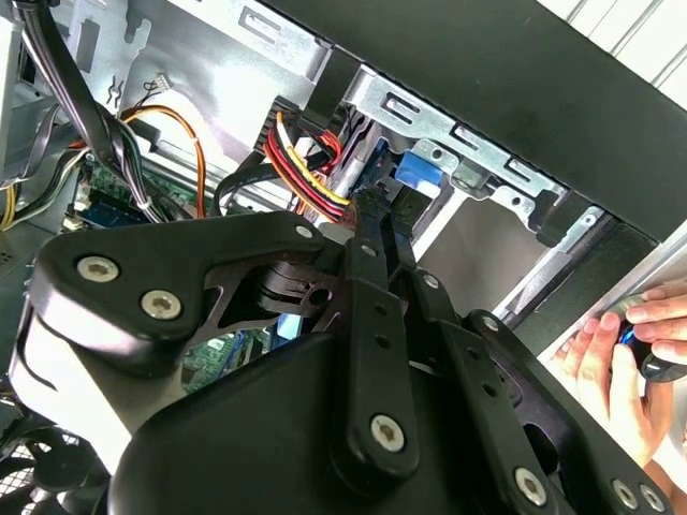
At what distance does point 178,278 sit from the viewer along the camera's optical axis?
77mm

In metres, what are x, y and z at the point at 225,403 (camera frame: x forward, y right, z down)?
(0.064, -0.017, 0.022)

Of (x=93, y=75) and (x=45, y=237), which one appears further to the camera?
(x=45, y=237)

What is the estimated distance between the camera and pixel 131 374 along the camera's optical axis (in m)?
0.067

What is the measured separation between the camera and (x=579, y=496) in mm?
82

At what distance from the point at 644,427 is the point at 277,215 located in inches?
15.99

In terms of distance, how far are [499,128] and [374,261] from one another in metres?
0.058

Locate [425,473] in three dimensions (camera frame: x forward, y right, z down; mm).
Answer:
(68, 14, 35)

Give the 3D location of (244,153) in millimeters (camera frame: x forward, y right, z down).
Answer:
(312, -71, -74)

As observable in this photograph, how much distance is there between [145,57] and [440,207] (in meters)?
0.232

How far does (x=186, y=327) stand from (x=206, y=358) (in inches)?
13.94

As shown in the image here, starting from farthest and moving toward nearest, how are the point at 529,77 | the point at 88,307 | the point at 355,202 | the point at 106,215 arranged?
1. the point at 106,215
2. the point at 355,202
3. the point at 529,77
4. the point at 88,307

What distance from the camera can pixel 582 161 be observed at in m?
0.135

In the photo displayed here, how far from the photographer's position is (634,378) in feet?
1.140

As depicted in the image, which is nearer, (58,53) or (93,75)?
(58,53)

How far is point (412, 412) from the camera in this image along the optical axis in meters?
0.070

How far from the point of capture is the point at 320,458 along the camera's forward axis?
0.207ft

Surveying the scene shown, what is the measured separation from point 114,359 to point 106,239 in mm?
23

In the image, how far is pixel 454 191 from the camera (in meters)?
0.160

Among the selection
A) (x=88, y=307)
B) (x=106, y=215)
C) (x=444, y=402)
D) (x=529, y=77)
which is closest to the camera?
(x=88, y=307)

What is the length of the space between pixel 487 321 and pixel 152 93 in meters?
0.266

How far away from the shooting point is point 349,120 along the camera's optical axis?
0.219 metres

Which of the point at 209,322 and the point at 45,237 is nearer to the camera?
the point at 209,322
